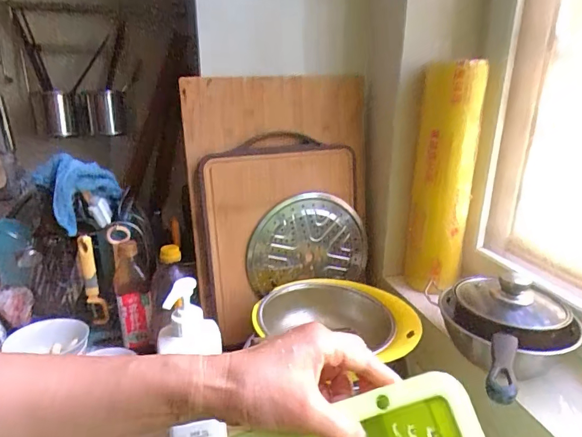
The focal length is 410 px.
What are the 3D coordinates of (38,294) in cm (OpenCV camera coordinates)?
(-50.9, 15.2, 83.6)

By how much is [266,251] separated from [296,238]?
64mm

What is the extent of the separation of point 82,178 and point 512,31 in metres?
0.779

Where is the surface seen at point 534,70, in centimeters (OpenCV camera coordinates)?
(42.3, -25.8, 72.2)

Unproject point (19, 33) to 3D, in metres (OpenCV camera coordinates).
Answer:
(-0.539, -0.368, 0.825)

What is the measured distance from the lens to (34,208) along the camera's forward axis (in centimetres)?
90.0

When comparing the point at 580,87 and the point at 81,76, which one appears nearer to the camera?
the point at 580,87

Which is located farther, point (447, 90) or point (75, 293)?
point (75, 293)

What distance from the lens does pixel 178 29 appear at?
1.918ft

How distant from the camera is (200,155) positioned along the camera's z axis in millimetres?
788

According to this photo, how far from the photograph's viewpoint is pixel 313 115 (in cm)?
84.9

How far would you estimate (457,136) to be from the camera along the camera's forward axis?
2.341ft

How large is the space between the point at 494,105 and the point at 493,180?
0.147 m

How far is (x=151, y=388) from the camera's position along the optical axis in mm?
277

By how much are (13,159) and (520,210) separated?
3.454 ft

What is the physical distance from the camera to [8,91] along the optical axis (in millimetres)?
857

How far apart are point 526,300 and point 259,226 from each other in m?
0.461

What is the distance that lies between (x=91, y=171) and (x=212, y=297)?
337mm

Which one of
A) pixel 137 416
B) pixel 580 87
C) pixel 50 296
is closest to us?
pixel 137 416

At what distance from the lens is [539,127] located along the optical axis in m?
0.769

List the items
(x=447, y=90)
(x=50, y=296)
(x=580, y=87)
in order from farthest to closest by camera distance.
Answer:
1. (x=50, y=296)
2. (x=580, y=87)
3. (x=447, y=90)

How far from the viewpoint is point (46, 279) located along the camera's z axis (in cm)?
82.3

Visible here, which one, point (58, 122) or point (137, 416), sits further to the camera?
point (58, 122)
